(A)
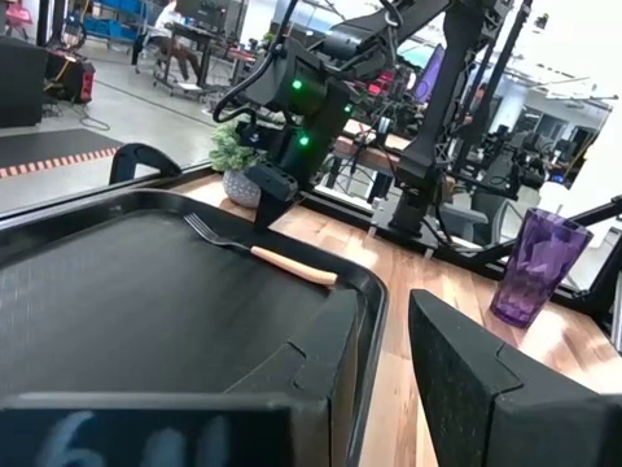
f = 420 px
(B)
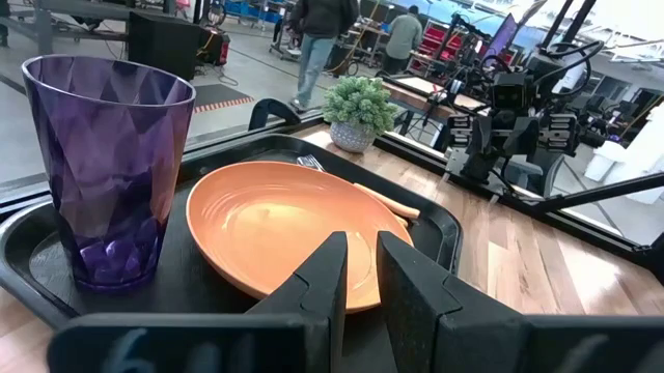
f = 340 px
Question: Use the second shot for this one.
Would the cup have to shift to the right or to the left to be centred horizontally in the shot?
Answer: right

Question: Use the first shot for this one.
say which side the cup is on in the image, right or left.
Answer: right

